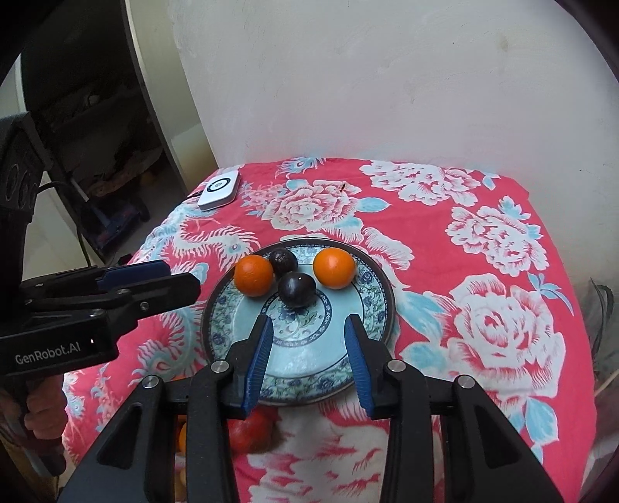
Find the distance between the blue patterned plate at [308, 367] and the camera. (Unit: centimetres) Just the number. 15
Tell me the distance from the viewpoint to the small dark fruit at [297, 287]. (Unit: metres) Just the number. 0.17
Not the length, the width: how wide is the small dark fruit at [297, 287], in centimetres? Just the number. 3
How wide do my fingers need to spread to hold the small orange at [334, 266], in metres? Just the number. 0.03
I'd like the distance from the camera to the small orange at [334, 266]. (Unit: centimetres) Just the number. 17
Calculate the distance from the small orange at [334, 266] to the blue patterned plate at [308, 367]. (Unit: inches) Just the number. 3
